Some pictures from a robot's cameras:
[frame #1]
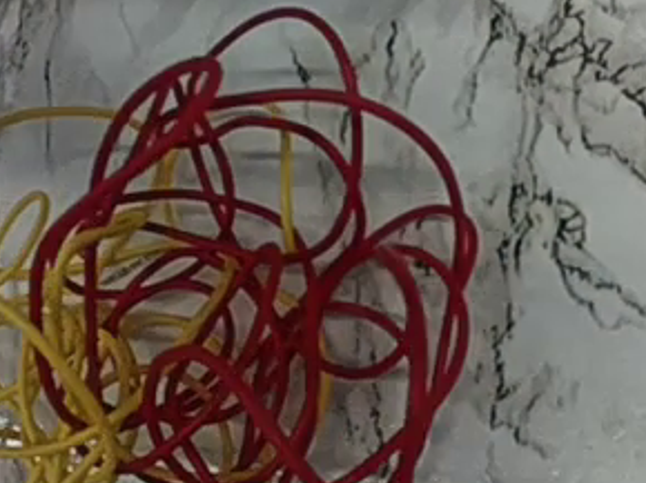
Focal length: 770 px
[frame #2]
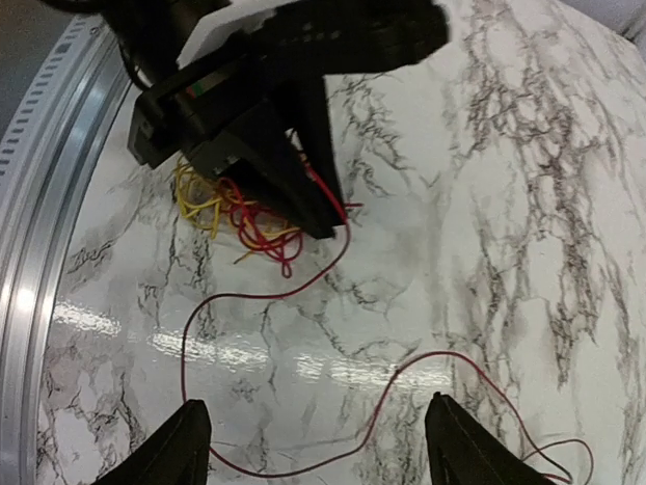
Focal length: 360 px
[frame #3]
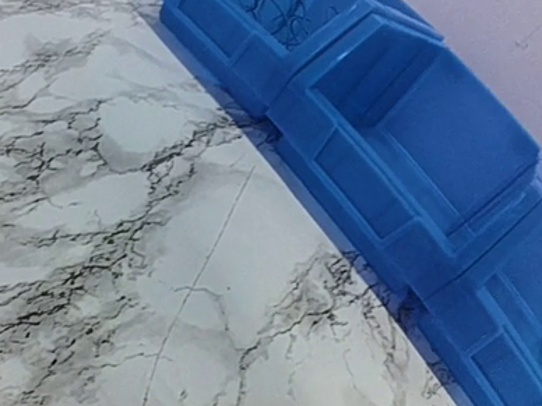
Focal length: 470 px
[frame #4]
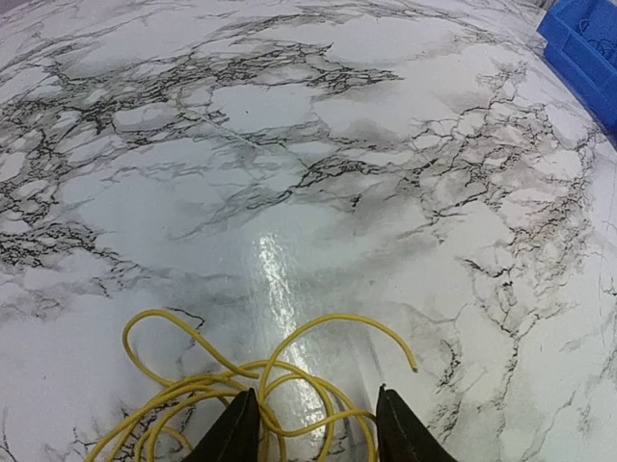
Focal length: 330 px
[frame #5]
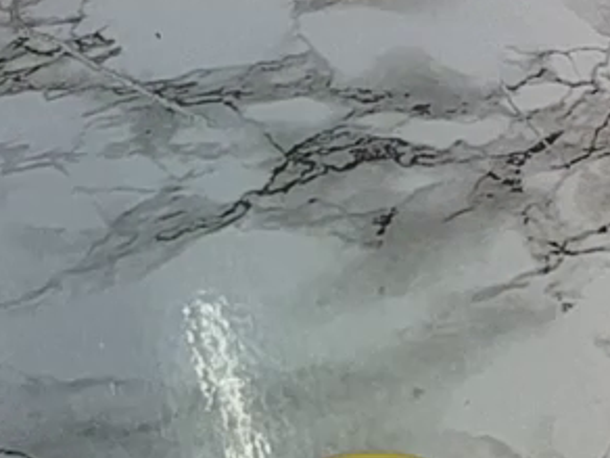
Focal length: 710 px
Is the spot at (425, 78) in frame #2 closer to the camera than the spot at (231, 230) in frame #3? No.
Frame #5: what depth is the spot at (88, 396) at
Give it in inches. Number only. 4.8
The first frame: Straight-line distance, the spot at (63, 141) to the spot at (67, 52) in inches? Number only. 1.0
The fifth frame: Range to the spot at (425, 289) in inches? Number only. 5.7
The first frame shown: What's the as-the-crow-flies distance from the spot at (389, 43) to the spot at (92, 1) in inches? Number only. 3.2
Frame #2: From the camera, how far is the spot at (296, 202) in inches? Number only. 6.5
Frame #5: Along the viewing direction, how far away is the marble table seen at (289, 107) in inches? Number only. 6.5
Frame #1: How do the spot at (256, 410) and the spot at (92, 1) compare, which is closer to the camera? spot at (256, 410)
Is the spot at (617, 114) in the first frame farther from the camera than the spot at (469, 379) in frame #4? Yes.
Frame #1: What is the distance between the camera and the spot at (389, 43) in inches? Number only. 6.3
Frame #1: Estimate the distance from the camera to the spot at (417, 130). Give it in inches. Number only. 5.9
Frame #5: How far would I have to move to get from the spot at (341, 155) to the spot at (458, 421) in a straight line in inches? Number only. 2.6
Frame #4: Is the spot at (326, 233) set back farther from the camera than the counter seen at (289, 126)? No.
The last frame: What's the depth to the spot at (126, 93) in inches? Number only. 6.4
